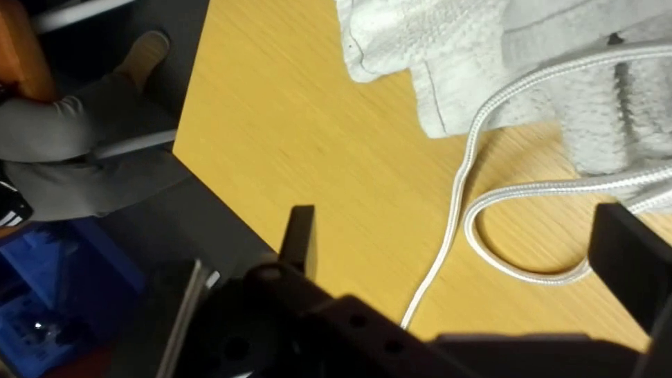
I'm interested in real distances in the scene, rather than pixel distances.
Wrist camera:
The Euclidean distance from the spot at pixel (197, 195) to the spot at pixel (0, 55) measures 29.4 inches.
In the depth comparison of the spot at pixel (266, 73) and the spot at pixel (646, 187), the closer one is the spot at pixel (646, 187).
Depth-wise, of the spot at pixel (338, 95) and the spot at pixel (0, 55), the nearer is the spot at pixel (338, 95).
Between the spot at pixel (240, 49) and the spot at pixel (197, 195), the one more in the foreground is the spot at pixel (240, 49).
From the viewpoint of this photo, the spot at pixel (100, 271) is 92.9 inches away.
